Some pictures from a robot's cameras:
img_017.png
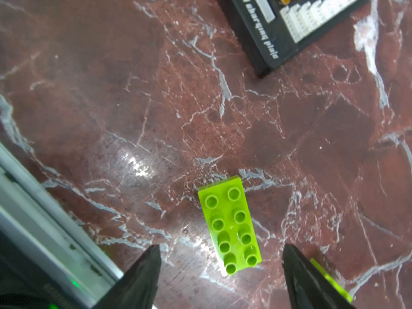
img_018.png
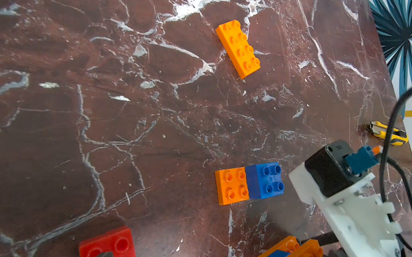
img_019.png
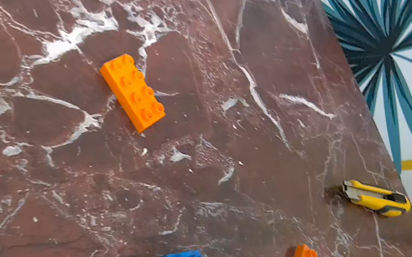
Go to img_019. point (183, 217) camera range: 12.2 inches
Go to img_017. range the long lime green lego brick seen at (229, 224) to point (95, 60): 5.4 inches
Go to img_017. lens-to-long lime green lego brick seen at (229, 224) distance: 4.8 inches
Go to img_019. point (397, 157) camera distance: 28.3 inches
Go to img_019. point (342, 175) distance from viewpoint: 21.4 inches
